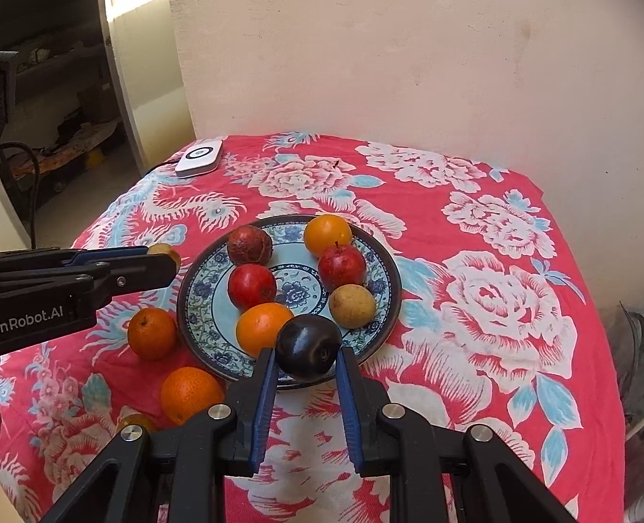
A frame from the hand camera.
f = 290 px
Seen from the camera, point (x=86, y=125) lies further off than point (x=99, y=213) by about 25 in.
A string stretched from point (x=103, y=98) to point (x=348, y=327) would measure 129 in.
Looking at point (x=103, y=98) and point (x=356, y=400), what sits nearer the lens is point (x=356, y=400).
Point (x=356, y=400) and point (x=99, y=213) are 80 in apart.
